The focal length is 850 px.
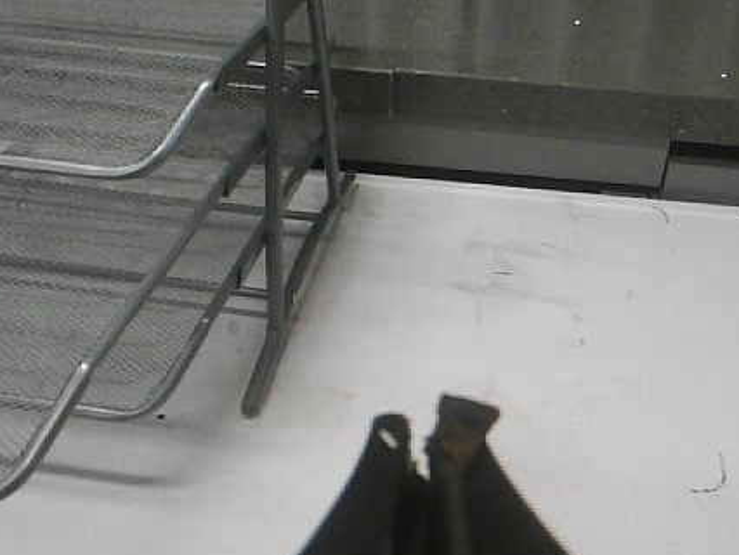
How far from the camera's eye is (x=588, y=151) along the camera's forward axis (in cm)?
67.7

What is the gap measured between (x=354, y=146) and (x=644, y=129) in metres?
0.233

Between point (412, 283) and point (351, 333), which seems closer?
point (351, 333)

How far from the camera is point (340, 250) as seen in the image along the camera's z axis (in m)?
0.620

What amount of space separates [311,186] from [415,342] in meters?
0.205

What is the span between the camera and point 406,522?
86mm

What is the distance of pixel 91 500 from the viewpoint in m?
0.429

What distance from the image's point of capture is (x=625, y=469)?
44.7cm

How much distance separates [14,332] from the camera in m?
0.531

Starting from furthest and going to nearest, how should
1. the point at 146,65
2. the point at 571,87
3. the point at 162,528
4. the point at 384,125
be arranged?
the point at 384,125 → the point at 571,87 → the point at 146,65 → the point at 162,528

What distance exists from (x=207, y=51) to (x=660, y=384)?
330 millimetres

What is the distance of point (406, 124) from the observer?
2.261 feet

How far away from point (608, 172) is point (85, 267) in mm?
405

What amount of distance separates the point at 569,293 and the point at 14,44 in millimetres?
382

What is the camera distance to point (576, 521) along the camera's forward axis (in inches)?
16.51

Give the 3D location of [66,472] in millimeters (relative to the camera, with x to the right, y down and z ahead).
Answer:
(-151, 97, 444)

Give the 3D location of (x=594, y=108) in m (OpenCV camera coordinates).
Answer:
(0.173, -0.130, 0.645)

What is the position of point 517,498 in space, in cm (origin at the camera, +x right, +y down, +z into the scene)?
(1.5, 2.2, 8.8)

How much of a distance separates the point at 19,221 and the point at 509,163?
375 millimetres

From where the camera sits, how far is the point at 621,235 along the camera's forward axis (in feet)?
2.104

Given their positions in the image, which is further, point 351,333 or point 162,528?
point 351,333

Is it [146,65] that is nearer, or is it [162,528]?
[162,528]

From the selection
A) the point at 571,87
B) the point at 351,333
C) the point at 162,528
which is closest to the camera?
the point at 162,528
